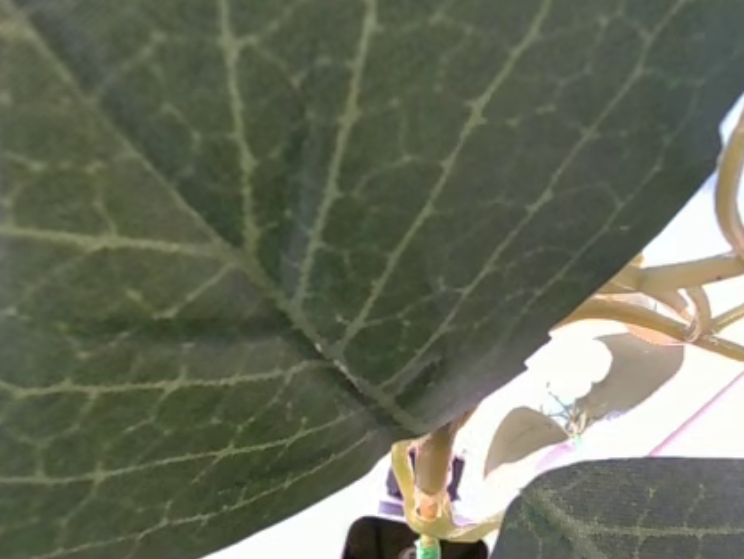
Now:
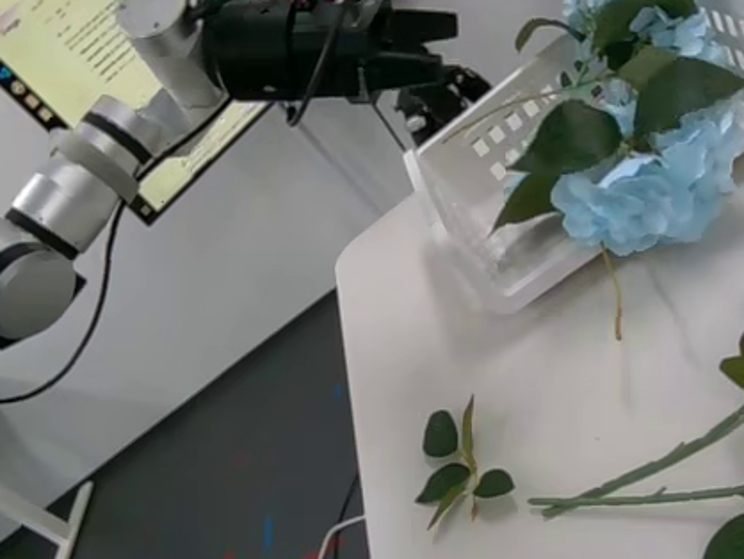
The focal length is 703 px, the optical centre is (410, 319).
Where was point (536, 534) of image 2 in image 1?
out of view
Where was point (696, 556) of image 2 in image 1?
out of view
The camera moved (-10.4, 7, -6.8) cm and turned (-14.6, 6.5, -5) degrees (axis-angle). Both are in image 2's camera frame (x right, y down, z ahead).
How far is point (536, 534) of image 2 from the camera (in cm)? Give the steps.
In image 1: out of view, so can't triangulate
Depth by eye ≈ 52.5 cm
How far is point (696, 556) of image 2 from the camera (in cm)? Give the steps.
In image 1: out of view, so can't triangulate
Depth by eye ≈ 43.6 cm
